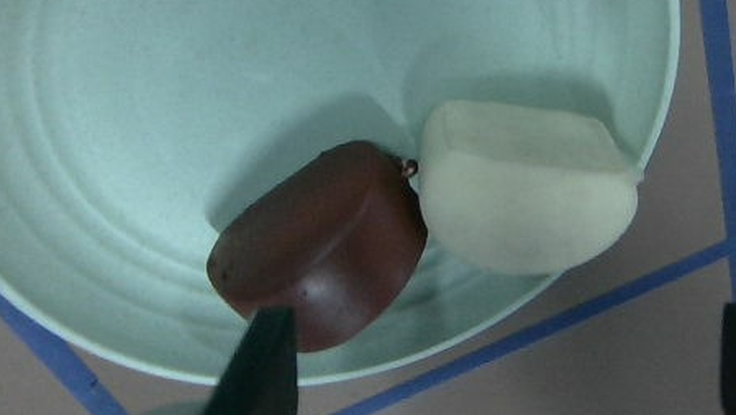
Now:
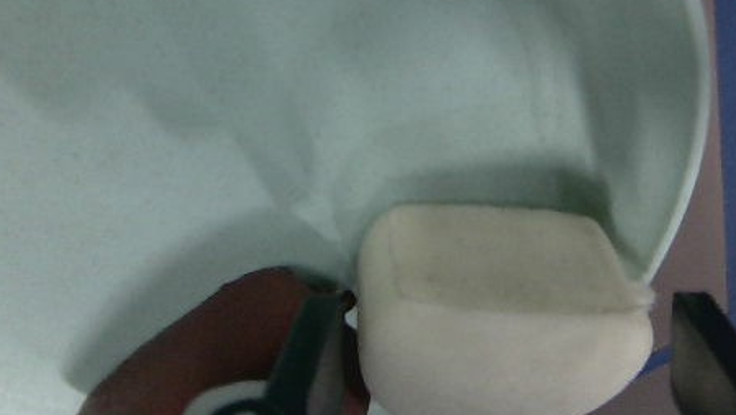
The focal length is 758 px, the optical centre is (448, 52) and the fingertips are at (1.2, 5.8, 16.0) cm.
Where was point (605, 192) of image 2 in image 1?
[607, 101]
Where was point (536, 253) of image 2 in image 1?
[551, 133]
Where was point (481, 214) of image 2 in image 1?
[512, 109]
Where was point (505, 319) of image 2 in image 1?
[525, 169]
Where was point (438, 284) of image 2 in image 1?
[478, 143]
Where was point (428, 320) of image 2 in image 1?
[469, 166]
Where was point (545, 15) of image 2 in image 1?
out of view
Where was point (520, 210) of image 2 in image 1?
[541, 109]
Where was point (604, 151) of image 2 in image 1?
[605, 68]
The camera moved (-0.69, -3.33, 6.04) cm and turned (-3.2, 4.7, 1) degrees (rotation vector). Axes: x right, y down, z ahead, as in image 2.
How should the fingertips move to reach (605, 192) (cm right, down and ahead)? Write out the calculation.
Match in image 1: (607, 101)
Lens distortion: small
With the camera's turn undone = (607, 101) rotated by (3.2, -4.7, -1) degrees = (543, 56)
Disparity in y = 56 − 192 = -136 px
Pixels from centre = 56 − 52 = 4 px
Depth = (focal length × move down − pixels from centre × move ahead) ÷ disparity = (758 × (-3.33) − 4 × 6.04) ÷ (-136) = (-2524.14 − 24.16) ÷ (-136) = -2548.3 ÷ (-136) = 18.7 cm
Right of the camera = (x − centre x) × depth ÷ focal length = (605 − 448) × 18.7 ÷ 758 = 3.9 cm
Down from the camera = (y − centre y) × depth ÷ focal length = (192 − 52) × 18.7 ÷ 758 = 3.5 cm
Offset = (right, down, depth) − fingertips = (3.9, 3.5, 18.7) − (1.2, 5.8, 16.0) = (2.7, -2.3, 2.7) cm
Between the fingers? no
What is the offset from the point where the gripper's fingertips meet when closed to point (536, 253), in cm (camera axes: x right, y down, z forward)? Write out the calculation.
Match in image 1: (551, 133)
Lens distortion: small
With the camera's turn undone = (551, 133) rotated by (3.2, -4.7, -1) degrees = (489, 89)
Disparity in y = 89 − 253 = -164 px
Pixels from centre = 89 − 52 = 37 px
Depth = (focal length × move down − pixels from centre × move ahead) ÷ disparity = (758 × (-3.33) − 37 × 6.04) ÷ (-164) = (-2524.14 − 223.48) ÷ (-164) = -2747.62 ÷ (-164) = 16.8 cm
Right of the camera = (x − centre x) × depth ÷ focal length = (536 − 448) × 16.8 ÷ 758 = 2.0 cm
Down from the camera = (y − centre y) × depth ÷ focal length = (253 − 52) × 16.8 ÷ 758 = 4.5 cm
Offset = (right, down, depth) − fingertips = (2.0, 4.5, 16.8) − (1.2, 5.8, 16.0) = (0.8, -1.3, 0.8) cm
Between the fingers? maybe
